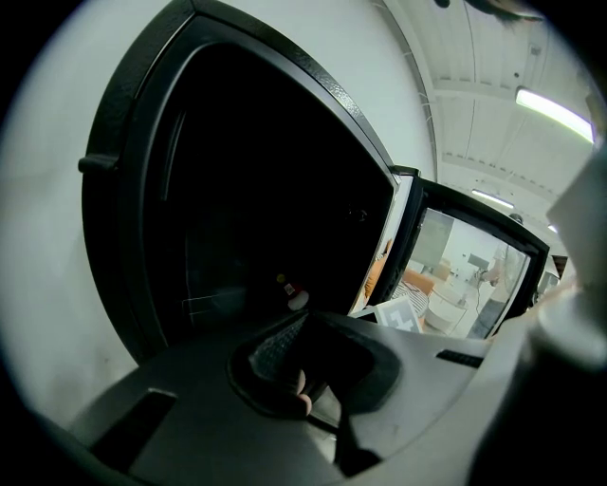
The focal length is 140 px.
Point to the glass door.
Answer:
(456, 266)

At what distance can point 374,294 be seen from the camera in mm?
271

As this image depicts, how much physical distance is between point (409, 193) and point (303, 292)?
13.31 inches

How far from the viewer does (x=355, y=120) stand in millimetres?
113

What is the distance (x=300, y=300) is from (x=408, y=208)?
1.085ft

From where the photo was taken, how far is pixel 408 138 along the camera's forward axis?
1.037 m

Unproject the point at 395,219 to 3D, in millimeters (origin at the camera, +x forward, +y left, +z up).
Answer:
(255, -174, 42)

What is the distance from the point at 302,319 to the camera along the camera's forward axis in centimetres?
9.3

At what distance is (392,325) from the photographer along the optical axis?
0.137 meters

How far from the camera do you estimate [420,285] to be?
1463 mm

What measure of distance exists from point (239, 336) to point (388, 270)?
273mm

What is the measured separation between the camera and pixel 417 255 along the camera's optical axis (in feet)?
0.823

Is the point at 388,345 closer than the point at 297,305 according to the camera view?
Yes

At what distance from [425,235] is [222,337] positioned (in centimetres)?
33.8

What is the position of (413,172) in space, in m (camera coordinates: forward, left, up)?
(0.219, -0.198, 0.130)

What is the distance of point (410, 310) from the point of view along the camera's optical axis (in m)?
0.155
